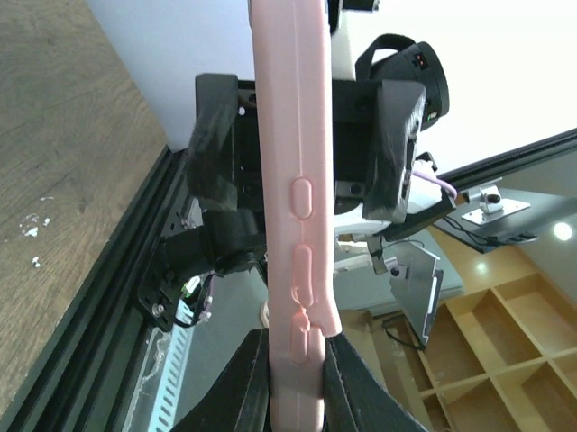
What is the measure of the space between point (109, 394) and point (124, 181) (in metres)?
0.261

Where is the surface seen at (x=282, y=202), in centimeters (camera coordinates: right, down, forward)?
(-0.2, -0.3, 7.2)

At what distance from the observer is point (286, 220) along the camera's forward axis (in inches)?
2.88

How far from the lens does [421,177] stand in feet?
1.459

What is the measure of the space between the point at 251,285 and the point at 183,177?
30.7 cm

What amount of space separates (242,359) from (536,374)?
3910 mm

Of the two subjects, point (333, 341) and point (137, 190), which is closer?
point (333, 341)

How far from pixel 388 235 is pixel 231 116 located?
445mm

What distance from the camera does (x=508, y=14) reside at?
0.618m

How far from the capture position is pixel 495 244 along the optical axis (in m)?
0.609

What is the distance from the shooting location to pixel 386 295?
3.625 meters

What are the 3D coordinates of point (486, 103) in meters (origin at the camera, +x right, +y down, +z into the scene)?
(0.394, -0.236, 0.709)

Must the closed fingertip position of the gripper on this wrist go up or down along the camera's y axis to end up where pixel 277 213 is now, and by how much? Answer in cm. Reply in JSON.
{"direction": "up", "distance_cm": 3.6}

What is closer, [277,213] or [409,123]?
[277,213]

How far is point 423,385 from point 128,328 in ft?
11.477

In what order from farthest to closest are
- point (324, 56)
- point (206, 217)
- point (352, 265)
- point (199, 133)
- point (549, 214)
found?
point (352, 265) → point (549, 214) → point (206, 217) → point (199, 133) → point (324, 56)

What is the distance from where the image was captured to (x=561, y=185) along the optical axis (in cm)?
299.8

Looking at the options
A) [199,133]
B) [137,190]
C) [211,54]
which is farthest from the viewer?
[211,54]

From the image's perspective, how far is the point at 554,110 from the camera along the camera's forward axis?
0.729 metres

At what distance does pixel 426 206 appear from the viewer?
1.617ft

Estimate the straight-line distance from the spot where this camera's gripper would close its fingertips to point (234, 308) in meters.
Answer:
0.602

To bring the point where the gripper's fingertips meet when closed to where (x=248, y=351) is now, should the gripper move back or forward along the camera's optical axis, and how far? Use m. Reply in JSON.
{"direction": "back", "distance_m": 0.019}

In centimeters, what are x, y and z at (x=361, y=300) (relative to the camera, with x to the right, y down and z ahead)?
(70.6, 83.3, 362.3)

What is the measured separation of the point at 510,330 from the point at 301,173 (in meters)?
4.039

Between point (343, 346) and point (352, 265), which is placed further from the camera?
point (352, 265)

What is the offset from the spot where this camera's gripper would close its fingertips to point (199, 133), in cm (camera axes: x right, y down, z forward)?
(-3.2, -6.4, 2.6)

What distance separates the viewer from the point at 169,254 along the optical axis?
17.92 inches
